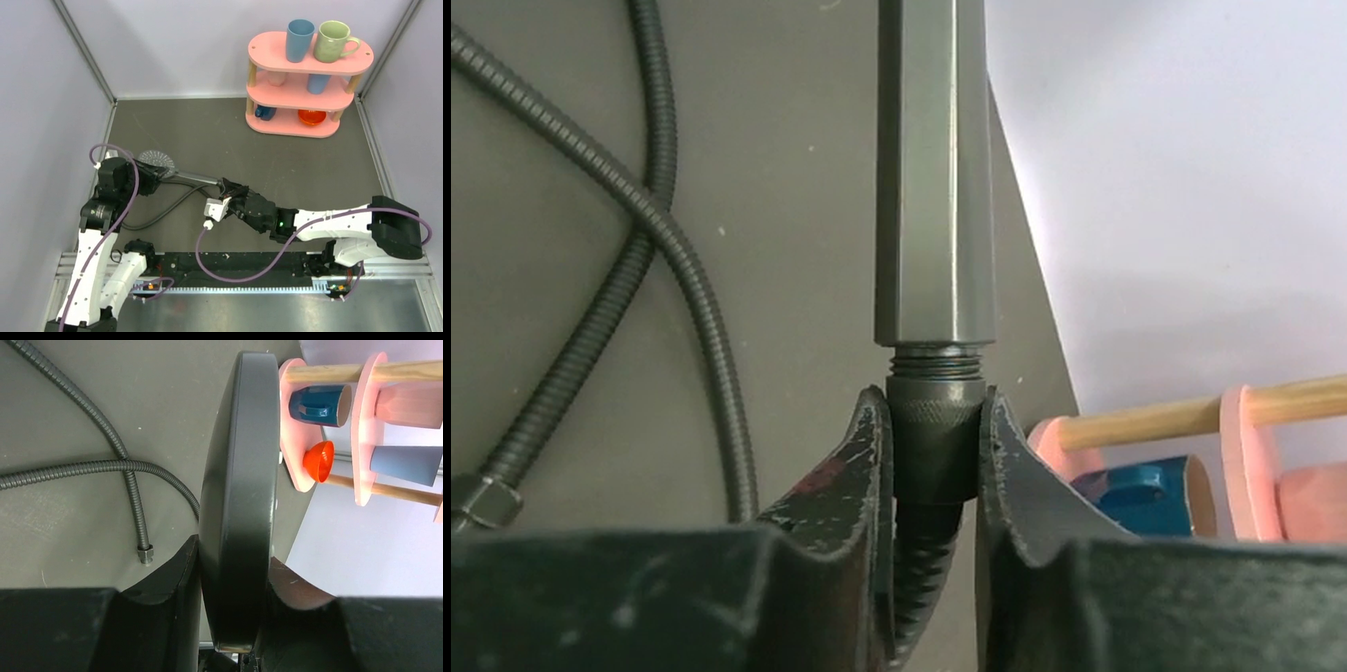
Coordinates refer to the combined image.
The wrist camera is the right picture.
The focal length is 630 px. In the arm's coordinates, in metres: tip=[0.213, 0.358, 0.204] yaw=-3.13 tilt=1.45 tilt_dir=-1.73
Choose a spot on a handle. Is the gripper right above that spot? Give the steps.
Handle: pixel (934, 139)
Where the gripper would land: (547, 494)
Error right in the image ≈ -0.041 m (as if seen from straight overhead; perspective puts the point's pixel right of the landing spot)
Error up in the image ≈ 0.039 m
Image right, in the arm's axes = (cos(yaw), sin(yaw)) = (cos(-3.13), sin(-3.13)) = (-1.000, -0.012)
Image up, in the arm's axes = (-sin(yaw), cos(yaw)) = (0.012, -1.000)
Move = error right × image right + error up × image up = -0.041 × (-1.000, -0.012) + 0.039 × (0.012, -1.000) = (0.041, -0.039) m
New position = tip + move = (0.213, 0.358) + (0.041, -0.039) = (0.254, 0.319) m
Length of the move = √(0.041² + (-0.039)²) = 0.057 m
Lined up (within 0.02 m)? 0.057 ≥ 0.02, so no
